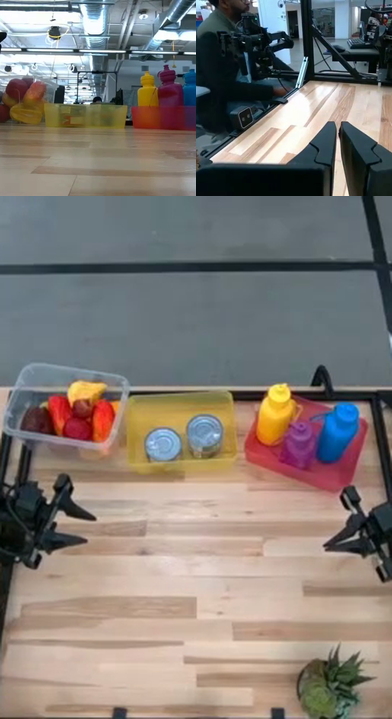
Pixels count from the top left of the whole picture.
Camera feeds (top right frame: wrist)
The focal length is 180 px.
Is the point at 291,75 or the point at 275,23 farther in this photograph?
the point at 275,23

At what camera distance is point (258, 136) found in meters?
0.437

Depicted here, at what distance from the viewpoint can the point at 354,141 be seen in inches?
2.93

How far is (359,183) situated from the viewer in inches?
2.63

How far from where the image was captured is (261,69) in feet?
3.043

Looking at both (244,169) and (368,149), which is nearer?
(244,169)

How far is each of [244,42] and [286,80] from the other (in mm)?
256

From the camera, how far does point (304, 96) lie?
0.642 metres

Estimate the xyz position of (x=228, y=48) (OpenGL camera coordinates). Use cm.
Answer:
(-25.7, 19.7, -75.5)

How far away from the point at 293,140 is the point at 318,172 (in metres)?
0.382

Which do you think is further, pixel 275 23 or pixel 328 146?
pixel 275 23

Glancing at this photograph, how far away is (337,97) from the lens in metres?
0.610

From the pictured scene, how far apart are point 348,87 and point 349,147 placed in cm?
64.3

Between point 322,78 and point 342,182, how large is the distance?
0.559m

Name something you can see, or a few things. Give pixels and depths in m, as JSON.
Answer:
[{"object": "table", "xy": [326, 111], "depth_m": 0.519}]

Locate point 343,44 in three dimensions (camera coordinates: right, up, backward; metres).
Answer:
(0.367, 0.395, -1.280)

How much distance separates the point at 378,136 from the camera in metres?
0.383

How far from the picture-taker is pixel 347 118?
466 mm
